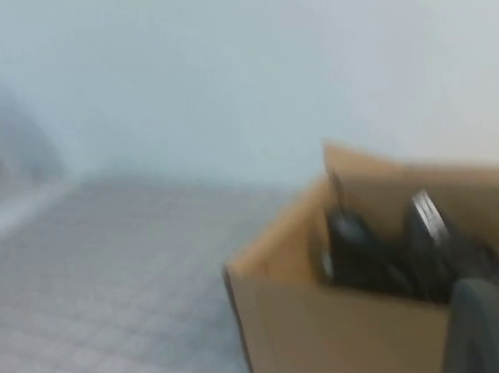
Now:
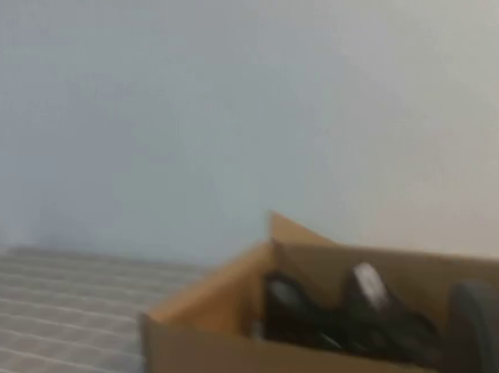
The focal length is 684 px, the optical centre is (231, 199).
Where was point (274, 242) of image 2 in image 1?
[332, 175]
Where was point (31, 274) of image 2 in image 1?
[106, 208]
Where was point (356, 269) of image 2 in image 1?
[414, 200]
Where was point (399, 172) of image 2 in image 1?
[448, 91]
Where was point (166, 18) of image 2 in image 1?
out of view
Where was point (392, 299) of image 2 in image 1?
[451, 232]
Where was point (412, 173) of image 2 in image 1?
[462, 91]
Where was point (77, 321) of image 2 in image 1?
[158, 254]
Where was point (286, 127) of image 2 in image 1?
[334, 53]
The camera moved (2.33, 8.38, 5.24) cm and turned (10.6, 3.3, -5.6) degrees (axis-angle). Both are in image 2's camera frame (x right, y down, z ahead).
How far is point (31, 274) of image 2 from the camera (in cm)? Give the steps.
Same point in image 1: (106, 208)
Lens distortion: small
Without the rotation = (106, 208) rotated by (-10.6, -3.3, 5.6) degrees = (55, 322)
Shift in y = 322 − 274 = 48 px
Pixels from centre = 322 − 199 = 123 px
Depth = (focal length × move down − pixels from centre × move ahead) / shift = (684 × 8.38 − 123 × 5.24) / 48 = (5731.92 − 644.52) / 48 = 5087.4 / 48 = 106.0 cm
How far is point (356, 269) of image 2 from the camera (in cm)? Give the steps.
Same point in image 1: (414, 200)
Lens distortion: small
Without the rotation = (414, 200) rotated by (-10.6, -3.3, 5.6) degrees = (368, 343)
Shift in y = 343 − 269 = 74 px
Pixels from centre = 343 − 199 = 144 px
Depth = (focal length × move down − pixels from centre × move ahead) / shift = (684 × 8.38 − 144 × 5.24) / 74 = (5731.92 − 754.56) / 74 = 4977.36 / 74 = 67.3 cm
